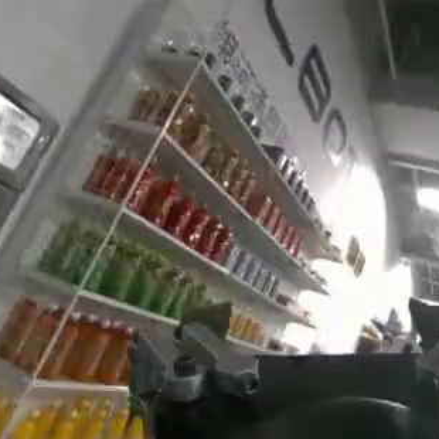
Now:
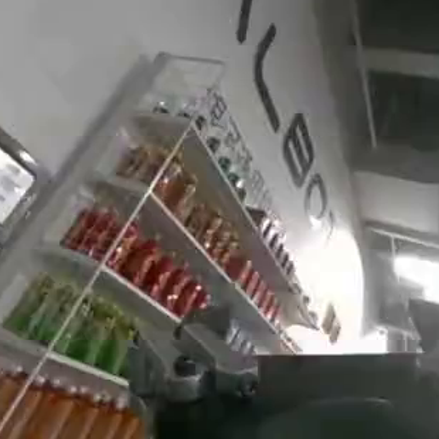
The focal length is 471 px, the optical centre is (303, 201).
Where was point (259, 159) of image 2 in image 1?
[274, 95]
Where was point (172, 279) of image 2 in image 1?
[193, 219]
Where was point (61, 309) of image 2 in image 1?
[89, 250]
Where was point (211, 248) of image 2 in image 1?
[230, 187]
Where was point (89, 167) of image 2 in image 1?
[103, 112]
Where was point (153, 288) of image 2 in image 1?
[175, 228]
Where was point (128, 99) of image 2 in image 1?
[136, 40]
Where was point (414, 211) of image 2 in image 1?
[436, 142]
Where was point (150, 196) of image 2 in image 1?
[165, 138]
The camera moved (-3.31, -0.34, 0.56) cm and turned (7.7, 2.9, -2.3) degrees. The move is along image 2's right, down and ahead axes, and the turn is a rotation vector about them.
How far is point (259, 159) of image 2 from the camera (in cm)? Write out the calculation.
In image 1: (274, 95)
Lens distortion: small
Corrected for the turn = (274, 95) rotated by (-7.7, -2.9, 2.3) degrees = (254, 158)
Shift in x = 254 - 259 = -5 px, too small to triangulate
Estimated depth ~ 320.8 cm
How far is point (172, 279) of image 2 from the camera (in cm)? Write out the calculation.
In image 1: (193, 219)
Lens distortion: small
Corrected for the turn = (193, 219) rotated by (-7.7, -2.9, 2.3) degrees = (164, 279)
Shift in x = 164 - 172 = -8 px, too small to triangulate
Estimated depth ~ 208.6 cm
